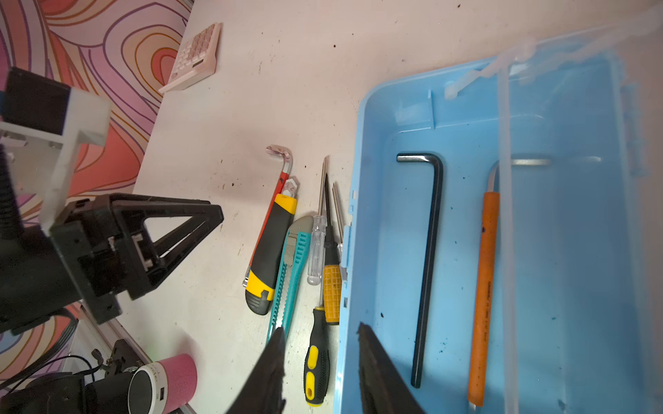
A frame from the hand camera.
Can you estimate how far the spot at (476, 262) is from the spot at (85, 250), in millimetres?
Around 285 mm.
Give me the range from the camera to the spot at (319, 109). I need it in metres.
Around 0.321 m.
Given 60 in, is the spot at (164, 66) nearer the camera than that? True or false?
True.
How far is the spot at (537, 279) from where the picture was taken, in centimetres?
Around 18.1 cm.
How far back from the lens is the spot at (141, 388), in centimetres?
Around 29.7 cm.
